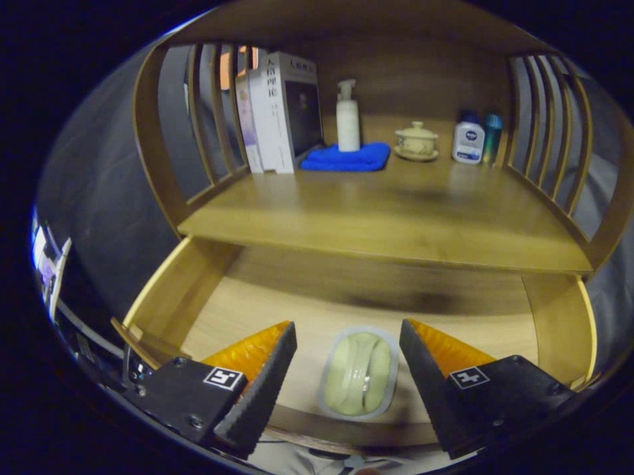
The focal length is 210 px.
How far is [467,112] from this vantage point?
0.920 feet

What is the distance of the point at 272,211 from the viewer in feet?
0.816

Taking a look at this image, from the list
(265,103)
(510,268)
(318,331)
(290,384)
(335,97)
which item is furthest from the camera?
(335,97)

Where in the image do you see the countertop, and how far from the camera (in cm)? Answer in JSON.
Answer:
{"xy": [385, 217], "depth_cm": 20.7}

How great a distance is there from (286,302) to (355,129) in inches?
15.13

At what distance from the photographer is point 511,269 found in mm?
123

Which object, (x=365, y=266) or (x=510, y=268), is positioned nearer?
(x=510, y=268)

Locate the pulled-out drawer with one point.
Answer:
[173, 297]

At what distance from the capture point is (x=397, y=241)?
0.176 metres

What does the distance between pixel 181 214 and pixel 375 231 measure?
0.868 ft

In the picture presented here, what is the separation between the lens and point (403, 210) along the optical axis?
216 millimetres

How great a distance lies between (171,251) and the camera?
24.7cm

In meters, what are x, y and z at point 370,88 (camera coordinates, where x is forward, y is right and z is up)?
(0.339, 0.096, 0.372)

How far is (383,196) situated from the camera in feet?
0.803

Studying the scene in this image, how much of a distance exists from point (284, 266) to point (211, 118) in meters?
0.313

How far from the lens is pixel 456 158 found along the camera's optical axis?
34.6 centimetres

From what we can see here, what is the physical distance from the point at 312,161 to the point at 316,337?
312mm

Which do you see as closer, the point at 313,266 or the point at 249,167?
the point at 313,266

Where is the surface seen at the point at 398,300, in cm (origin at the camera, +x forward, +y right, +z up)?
(24.7, 10.1, -9.3)
